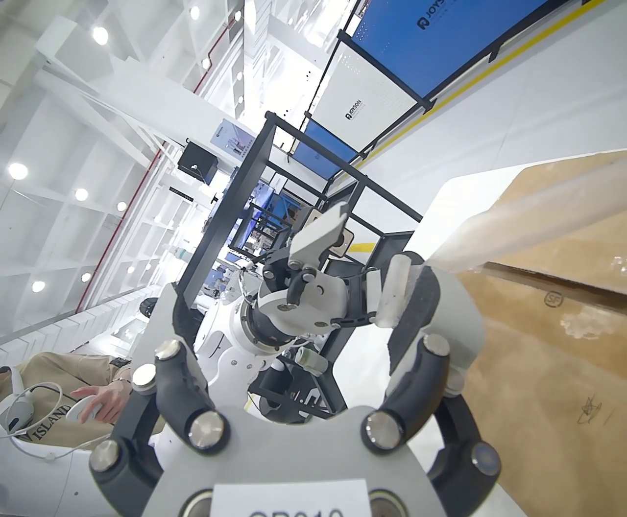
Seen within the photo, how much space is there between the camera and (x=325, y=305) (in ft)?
0.655

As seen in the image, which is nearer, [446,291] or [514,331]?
[446,291]

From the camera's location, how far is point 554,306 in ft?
0.433

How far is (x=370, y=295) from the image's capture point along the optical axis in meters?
0.198

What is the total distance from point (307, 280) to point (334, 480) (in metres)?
0.130

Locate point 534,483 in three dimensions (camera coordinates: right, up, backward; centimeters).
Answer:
(12.6, -12.4, -10.9)

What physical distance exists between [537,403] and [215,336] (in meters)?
0.292

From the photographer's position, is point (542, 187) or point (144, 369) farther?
point (542, 187)

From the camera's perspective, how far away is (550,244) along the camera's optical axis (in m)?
0.150

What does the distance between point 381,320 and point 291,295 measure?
0.074m

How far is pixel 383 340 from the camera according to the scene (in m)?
0.524

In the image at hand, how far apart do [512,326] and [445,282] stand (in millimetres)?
122

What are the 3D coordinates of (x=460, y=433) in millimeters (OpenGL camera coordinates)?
(49, -56, -69)

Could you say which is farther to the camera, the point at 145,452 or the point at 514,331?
the point at 514,331

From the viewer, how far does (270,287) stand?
0.203 meters

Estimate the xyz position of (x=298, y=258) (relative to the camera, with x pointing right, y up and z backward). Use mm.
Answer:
(-5, -3, -176)

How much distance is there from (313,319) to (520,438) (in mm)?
153

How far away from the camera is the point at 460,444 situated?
68 millimetres

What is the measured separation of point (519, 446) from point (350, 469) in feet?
0.495

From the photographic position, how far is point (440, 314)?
7.5 centimetres

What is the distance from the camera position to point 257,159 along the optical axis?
2.383 ft

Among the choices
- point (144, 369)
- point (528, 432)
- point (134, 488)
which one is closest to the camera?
point (134, 488)

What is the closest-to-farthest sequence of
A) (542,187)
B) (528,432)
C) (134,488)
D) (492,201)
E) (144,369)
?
(134,488)
(144,369)
(528,432)
(542,187)
(492,201)
